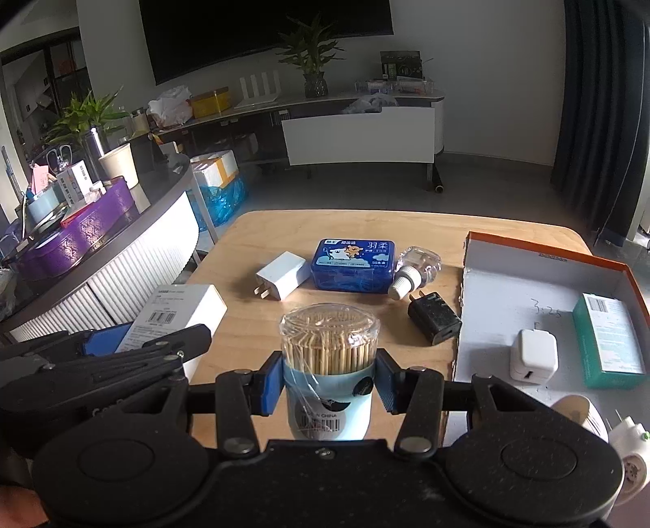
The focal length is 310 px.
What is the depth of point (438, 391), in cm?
8.1
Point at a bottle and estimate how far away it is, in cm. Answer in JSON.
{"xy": [418, 265], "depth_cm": 30.9}
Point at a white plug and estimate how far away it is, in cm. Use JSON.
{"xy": [287, 272], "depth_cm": 33.4}
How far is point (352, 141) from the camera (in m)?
1.089
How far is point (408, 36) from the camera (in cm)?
102.5
